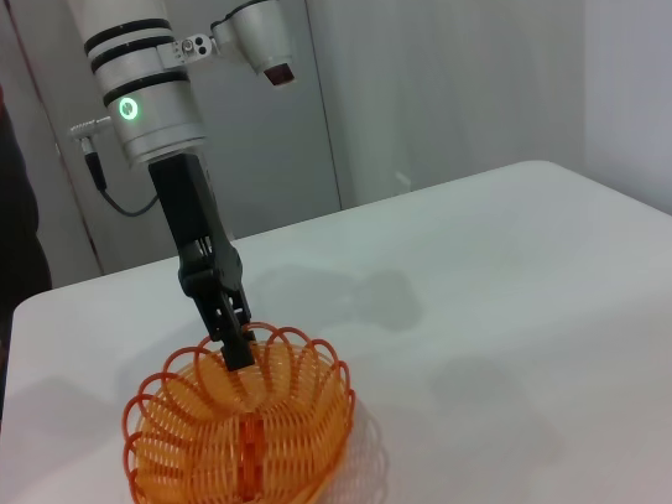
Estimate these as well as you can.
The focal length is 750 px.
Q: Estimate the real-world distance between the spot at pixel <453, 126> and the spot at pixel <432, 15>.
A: They're about 0.17 m apart.
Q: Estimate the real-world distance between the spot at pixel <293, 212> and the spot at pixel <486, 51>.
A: They're about 1.09 m apart.
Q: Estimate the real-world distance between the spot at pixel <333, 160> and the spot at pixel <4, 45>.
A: They're about 0.81 m apart.
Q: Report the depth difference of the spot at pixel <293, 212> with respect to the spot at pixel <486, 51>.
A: 1.02 m, approximately.
